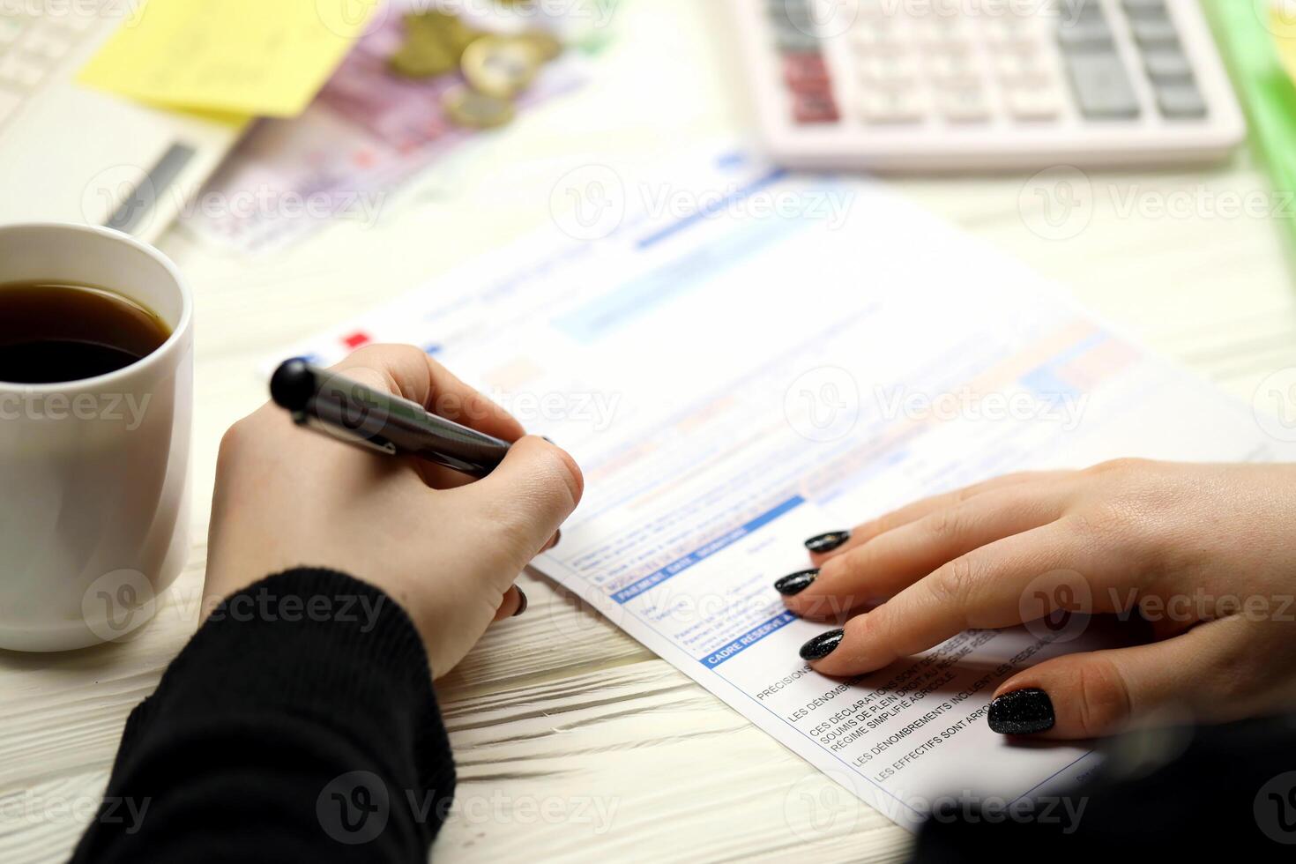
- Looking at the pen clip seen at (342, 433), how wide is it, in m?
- 0.004 m
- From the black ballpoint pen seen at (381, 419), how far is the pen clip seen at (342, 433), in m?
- 0.015 m
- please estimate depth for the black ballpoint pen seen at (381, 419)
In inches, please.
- 21.3 in
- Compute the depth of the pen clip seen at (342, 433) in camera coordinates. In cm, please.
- 53.2 cm
